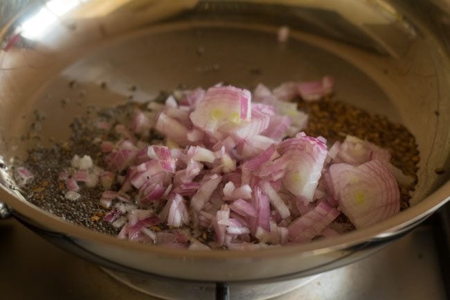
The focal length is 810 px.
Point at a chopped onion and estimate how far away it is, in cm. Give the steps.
Pixel: (365, 192)
Edge pixels: (330, 166), (394, 213)
Size in pixels = √((394 - 330)² + (213 - 166)²) = 79 px
Real size ≈ 3.1 cm
Depth = focal length · real size / size in pixels = 810 · 3.1 / 79 = 31.8 cm
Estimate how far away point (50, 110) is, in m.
0.366
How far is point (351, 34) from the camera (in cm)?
39.3
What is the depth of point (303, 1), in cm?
40.1
